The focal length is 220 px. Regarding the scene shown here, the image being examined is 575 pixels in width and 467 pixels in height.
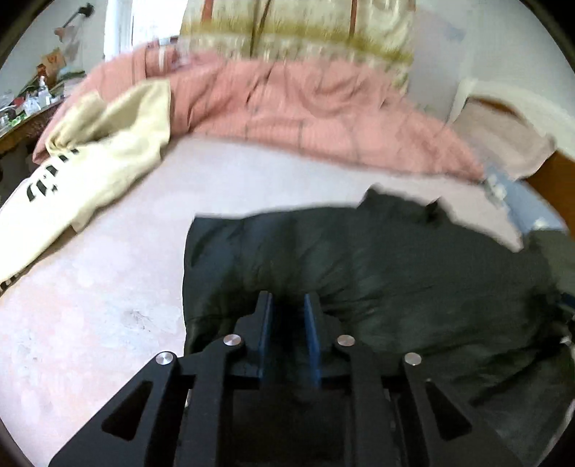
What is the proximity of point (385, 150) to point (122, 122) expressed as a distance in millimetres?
562

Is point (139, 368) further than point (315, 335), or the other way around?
point (139, 368)

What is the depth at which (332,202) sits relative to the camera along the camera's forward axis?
0.318m

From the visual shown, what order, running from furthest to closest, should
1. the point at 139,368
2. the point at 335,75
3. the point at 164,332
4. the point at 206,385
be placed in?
the point at 335,75 → the point at 164,332 → the point at 139,368 → the point at 206,385

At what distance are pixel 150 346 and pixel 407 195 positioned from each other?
0.443 metres

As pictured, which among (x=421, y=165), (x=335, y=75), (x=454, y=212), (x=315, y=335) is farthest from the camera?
(x=335, y=75)

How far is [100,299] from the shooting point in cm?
15.5

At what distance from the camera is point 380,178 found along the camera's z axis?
0.401m

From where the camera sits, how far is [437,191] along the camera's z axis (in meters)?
0.412

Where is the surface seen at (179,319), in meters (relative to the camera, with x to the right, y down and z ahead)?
(-0.092, 0.073, 0.163)

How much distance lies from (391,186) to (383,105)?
0.362 metres

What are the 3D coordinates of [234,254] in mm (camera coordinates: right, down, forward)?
(-36, 14, 147)

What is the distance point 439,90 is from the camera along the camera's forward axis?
0.901 metres

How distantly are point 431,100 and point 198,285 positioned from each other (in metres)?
1.502

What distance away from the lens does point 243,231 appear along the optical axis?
0.165 metres

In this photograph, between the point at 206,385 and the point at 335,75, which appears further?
the point at 335,75

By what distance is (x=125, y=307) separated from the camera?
0.518 ft

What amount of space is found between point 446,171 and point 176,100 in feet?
2.265

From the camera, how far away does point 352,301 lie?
0.432 feet

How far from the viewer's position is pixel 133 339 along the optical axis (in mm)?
138

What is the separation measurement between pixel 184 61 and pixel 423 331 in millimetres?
923

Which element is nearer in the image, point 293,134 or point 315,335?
point 315,335

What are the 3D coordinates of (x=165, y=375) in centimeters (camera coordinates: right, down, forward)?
(-3.9, 4.5, 5.2)
